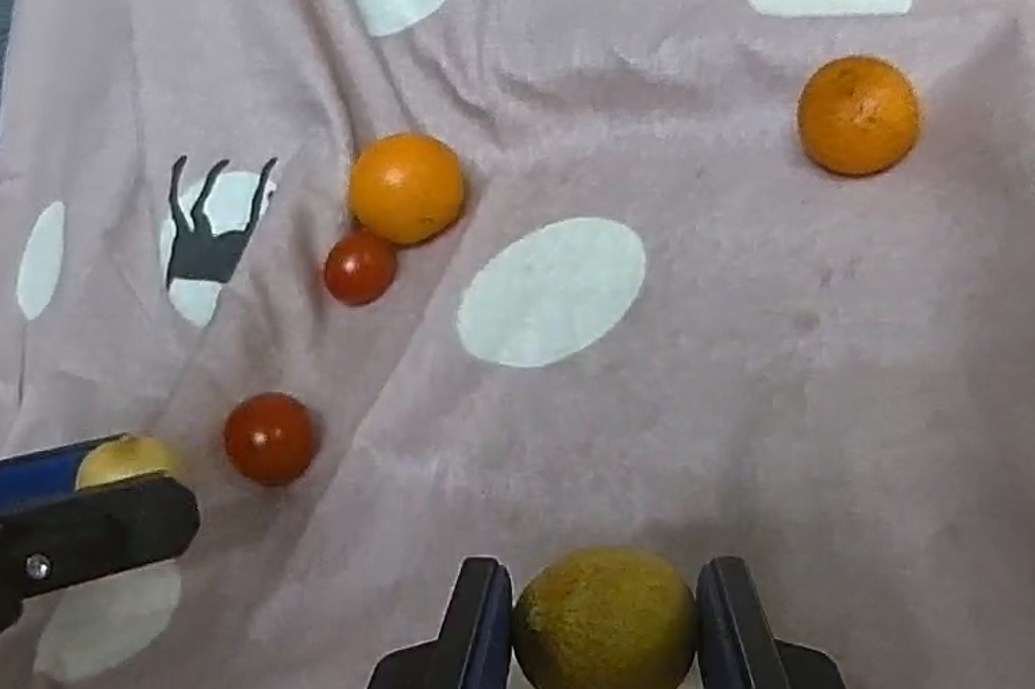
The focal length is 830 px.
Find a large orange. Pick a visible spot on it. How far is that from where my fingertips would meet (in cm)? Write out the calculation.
Where the fingertips would meet: pixel (611, 597), depth ≈ 12.9 cm
Large orange: pixel (403, 187), depth ≈ 29.9 cm
Forward = object depth - fingertip depth = 29.9 - 12.9 = 17.0 cm
Right of the fingertips ≈ -7.6 cm
Down from the fingertips ≈ -10.4 cm
Straight-line distance = √(forward² + right² + down²) = √(17.0² + (-7.6)² + (-10.4)²) = 21.3 cm
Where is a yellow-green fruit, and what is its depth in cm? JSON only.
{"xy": [606, 632], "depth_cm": 10.5}
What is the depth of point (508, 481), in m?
0.230
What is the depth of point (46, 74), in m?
0.405
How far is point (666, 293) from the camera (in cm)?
25.9
